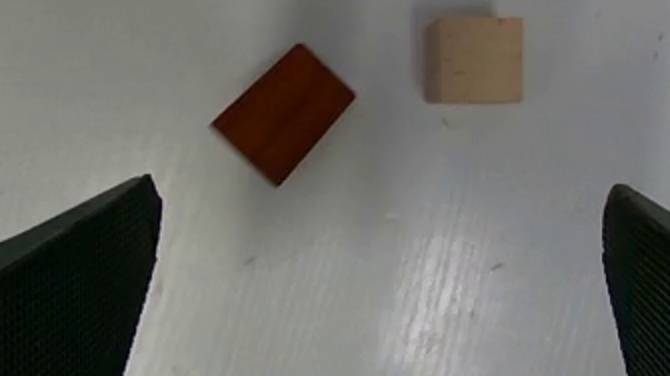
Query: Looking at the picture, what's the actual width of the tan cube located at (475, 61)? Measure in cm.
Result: 3.5 cm, roughly.
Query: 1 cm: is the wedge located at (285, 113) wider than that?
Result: Yes.
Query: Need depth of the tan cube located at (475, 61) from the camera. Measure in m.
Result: I'd say 0.271 m.
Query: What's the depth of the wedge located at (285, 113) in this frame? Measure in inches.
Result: Approximately 10.5 in.
